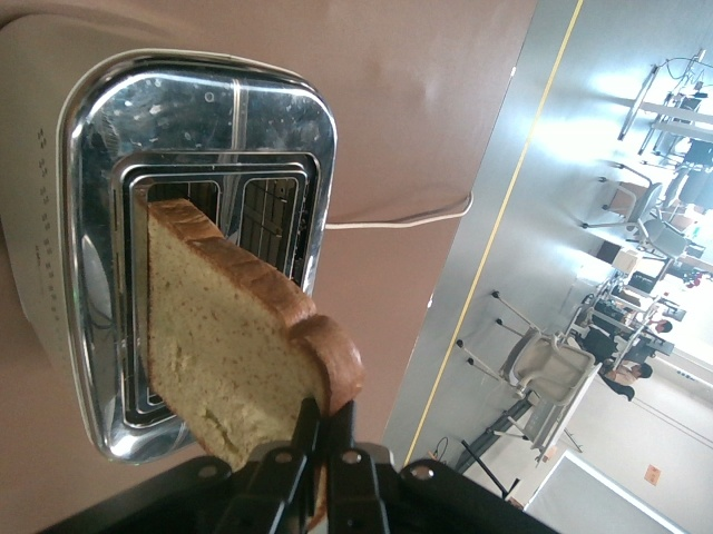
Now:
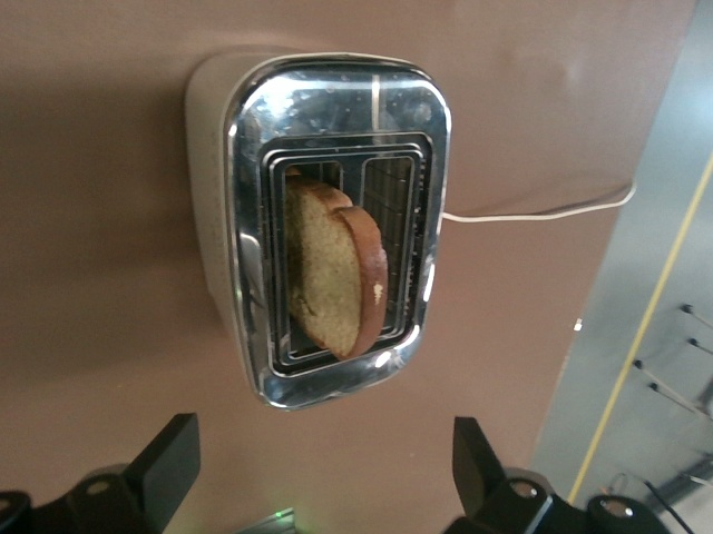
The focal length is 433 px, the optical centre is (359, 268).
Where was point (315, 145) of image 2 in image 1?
[187, 160]
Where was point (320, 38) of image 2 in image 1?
[179, 17]
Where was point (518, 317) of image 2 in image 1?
[374, 318]
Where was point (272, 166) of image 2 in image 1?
[131, 184]
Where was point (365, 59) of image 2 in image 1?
[249, 65]
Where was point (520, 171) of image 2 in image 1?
[382, 181]
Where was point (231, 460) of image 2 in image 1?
[53, 510]
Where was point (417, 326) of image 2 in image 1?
hidden
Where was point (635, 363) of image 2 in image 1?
[457, 342]
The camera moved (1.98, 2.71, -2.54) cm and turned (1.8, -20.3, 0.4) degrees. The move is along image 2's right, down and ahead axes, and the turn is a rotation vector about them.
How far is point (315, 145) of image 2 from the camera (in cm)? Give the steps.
Same point in image 1: (187, 160)
Lens distortion: small
Without the rotation = (187, 160) rotated by (-1.8, 20.3, -0.4) degrees = (349, 182)
Shift in y = 182 - 145 = 37 px
Pixels from centre = 182 - 268 = -86 px
Depth = (focal length × move down - pixels from centre × move ahead) / shift = (433 × 2.71 - (-86) × (-2.54)) / 37 = (1173.43 - 218.44) / 37 = 954.99 / 37 = 25.8 cm
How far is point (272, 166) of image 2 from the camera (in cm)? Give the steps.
Same point in image 1: (131, 184)
Lens distortion: small
Without the rotation = (131, 184) rotated by (-1.8, 20.3, -0.4) degrees = (302, 207)
Shift in y = 207 - 166 = 41 px
Pixels from centre = 207 - 268 = -61 px
Depth = (focal length × move down - pixels from centre × move ahead) / shift = (433 × 2.71 - (-61) × (-2.54)) / 41 = (1173.43 - 154.94) / 41 = 1018.49 / 41 = 24.8 cm
